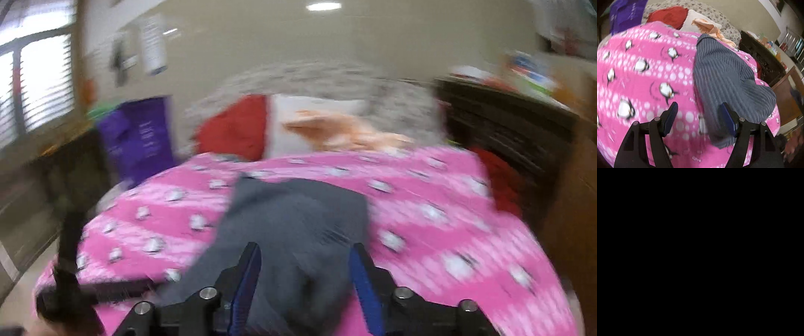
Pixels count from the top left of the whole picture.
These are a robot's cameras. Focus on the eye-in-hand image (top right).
I want to know how far the surface at column 702, row 29 is from the camera. Tell me briefly.
Looks like 60.9 centimetres.
So how far away from us is the surface at column 760, row 124 in this picture? Answer in a sentence.
The surface at column 760, row 124 sits about 6.1 centimetres away.
The surface at column 682, row 117 and the peach cloth at column 711, row 28: how much farther off is the second one? Tell me briefly.
42.4 centimetres more distance.
From the camera, how far is the surface at column 663, row 30? Tell me briefly.
Roughly 26.8 centimetres from the viewpoint.
From this vantage point, how far off is the surface at column 687, row 109? Answer in a sentence.
The surface at column 687, row 109 sits about 16.7 centimetres away.
